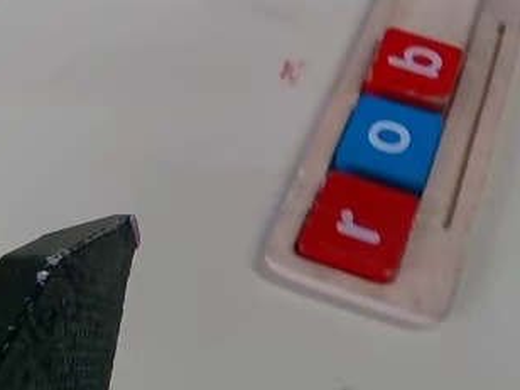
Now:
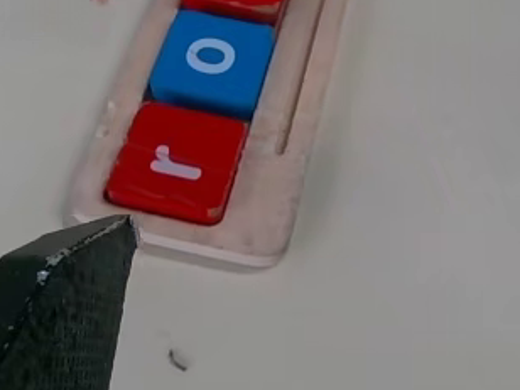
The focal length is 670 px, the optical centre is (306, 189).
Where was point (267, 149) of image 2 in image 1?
[434, 222]
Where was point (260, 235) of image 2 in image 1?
[427, 297]
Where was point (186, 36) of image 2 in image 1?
[368, 118]
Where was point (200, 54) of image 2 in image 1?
[380, 135]
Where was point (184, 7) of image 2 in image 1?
[366, 93]
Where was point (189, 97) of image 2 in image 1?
[370, 171]
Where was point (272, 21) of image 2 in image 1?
[442, 110]
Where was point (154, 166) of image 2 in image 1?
[339, 227]
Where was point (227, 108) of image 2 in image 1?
[401, 184]
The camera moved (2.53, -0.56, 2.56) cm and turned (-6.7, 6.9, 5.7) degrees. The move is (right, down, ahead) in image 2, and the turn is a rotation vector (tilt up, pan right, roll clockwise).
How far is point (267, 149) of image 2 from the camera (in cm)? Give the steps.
In image 1: (434, 222)
Lens distortion: small
With the camera's turn undone = (434, 222) rotated by (6.7, -6.9, -5.7) degrees = (351, 135)
Parallax in x = 351 - 267 = 84 px
Pixels from centre = 351 - 306 = 45 px
Depth = (focal length · move right - pixels from centre · move ahead) / parallax = (670 · 2.53 - 45 · 2.56) / 84 = (1695.1 - 115.2) / 84 = 1579.9 / 84 = 18.8 cm
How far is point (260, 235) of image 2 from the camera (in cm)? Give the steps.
In image 1: (427, 297)
Lens distortion: small
With the camera's turn undone = (427, 297) rotated by (6.7, -6.9, -5.7) degrees = (350, 209)
Parallax in x = 350 - 260 = 90 px
Pixels from centre = 350 - 306 = 44 px
Depth = (focal length · move right - pixels from centre · move ahead) / parallax = (670 · 2.53 - 44 · 2.56) / 90 = (1695.1 - 112.64) / 90 = 1582.46 / 90 = 17.6 cm
